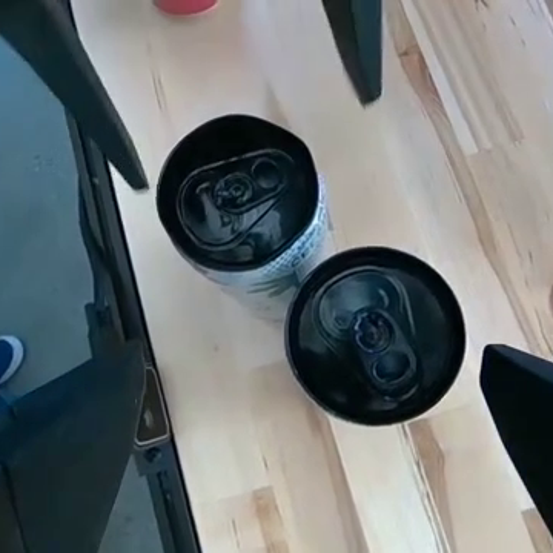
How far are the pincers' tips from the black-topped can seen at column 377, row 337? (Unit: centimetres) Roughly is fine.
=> 5 centimetres
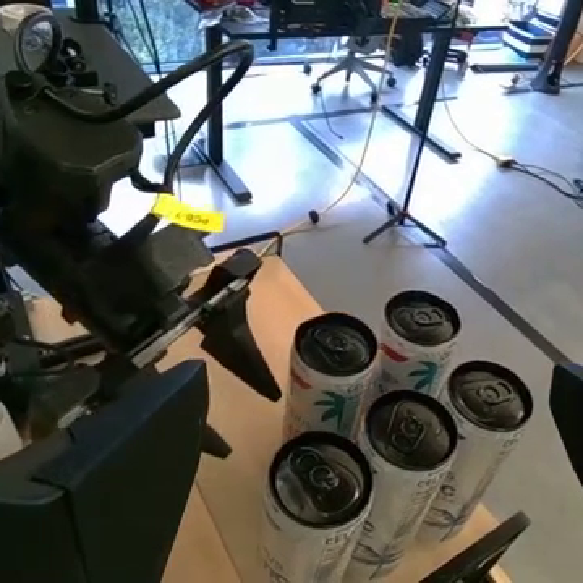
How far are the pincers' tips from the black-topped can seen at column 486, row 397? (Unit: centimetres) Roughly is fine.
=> 23 centimetres
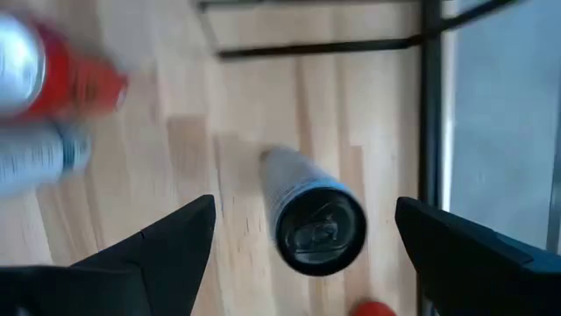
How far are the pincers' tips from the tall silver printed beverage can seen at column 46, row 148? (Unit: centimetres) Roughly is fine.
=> 22 centimetres
